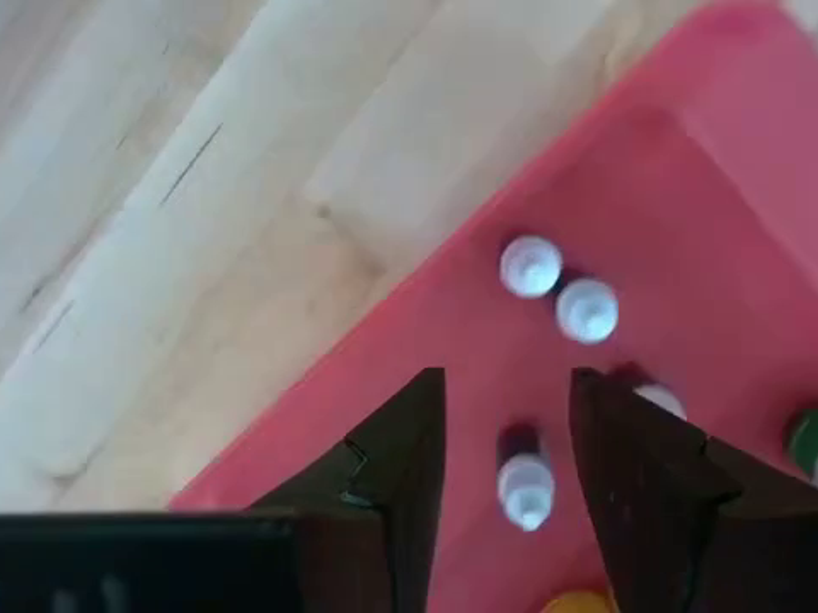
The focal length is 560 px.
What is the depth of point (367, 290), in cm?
20.4
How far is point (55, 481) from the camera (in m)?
0.221
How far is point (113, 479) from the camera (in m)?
0.220
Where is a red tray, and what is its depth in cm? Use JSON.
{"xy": [725, 193], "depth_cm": 19.5}
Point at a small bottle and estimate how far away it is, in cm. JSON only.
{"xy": [530, 261], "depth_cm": 16.1}
